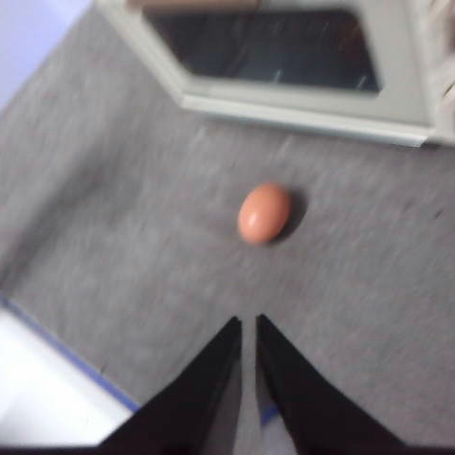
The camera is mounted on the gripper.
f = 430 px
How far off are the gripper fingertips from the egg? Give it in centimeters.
25.9
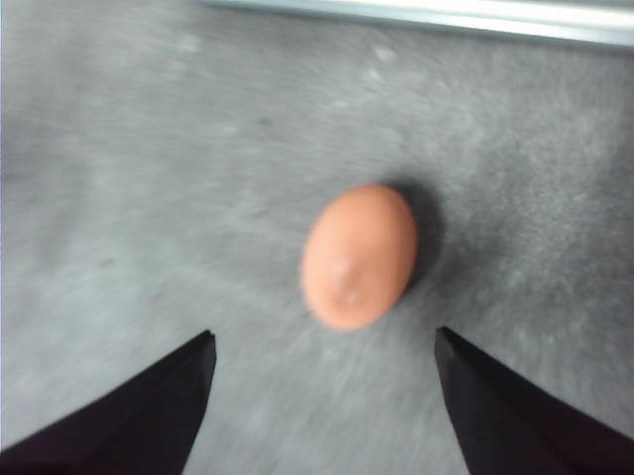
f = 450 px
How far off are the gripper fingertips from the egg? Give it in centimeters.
5.4
